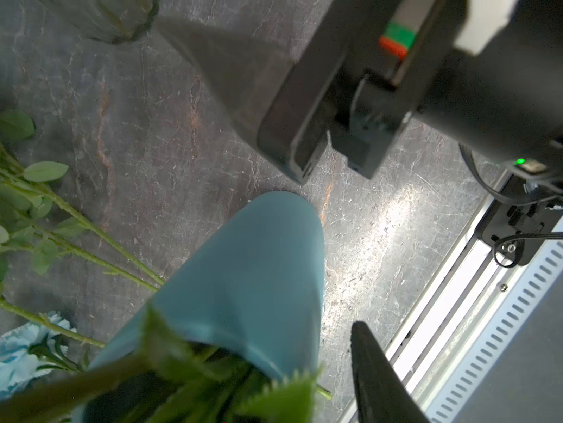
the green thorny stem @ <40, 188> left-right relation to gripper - Left.
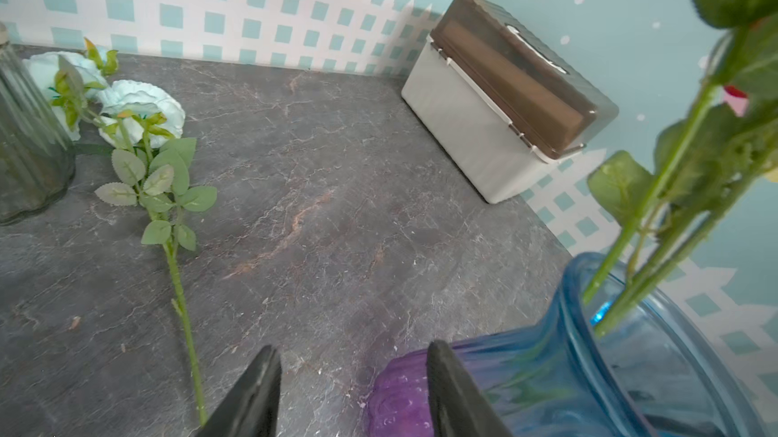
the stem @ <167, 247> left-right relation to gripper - Left.
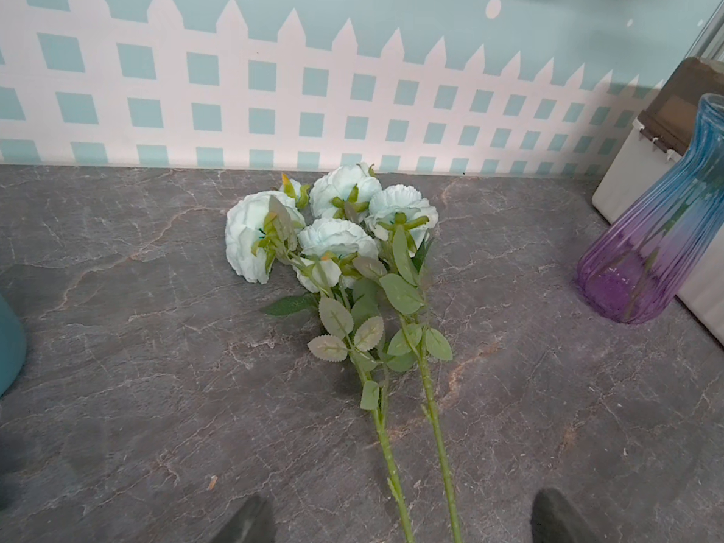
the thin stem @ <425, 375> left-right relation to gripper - Right.
